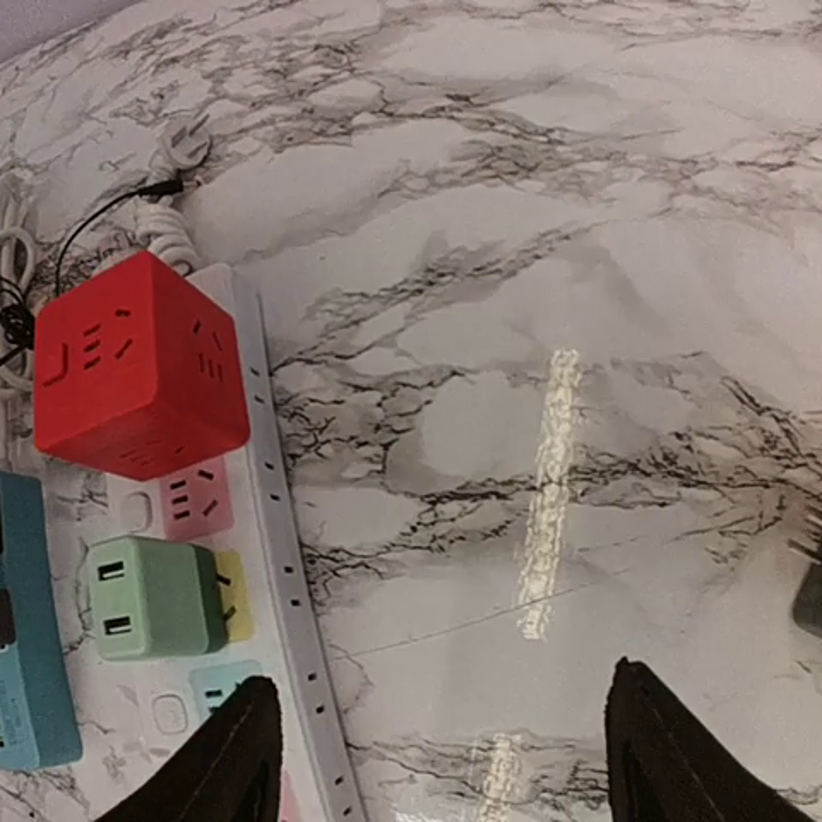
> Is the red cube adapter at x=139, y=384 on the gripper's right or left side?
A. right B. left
B
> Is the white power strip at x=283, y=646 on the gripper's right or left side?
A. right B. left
B
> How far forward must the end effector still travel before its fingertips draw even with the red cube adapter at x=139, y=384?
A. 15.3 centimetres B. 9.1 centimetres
B
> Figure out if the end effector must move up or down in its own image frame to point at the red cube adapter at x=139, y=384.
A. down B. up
B
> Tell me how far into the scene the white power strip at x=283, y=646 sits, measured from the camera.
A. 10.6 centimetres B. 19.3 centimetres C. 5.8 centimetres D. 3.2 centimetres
B
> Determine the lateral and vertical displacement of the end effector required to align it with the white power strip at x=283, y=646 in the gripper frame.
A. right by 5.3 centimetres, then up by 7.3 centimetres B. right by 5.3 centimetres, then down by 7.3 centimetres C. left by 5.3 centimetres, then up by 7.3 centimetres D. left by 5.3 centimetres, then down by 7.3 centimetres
D
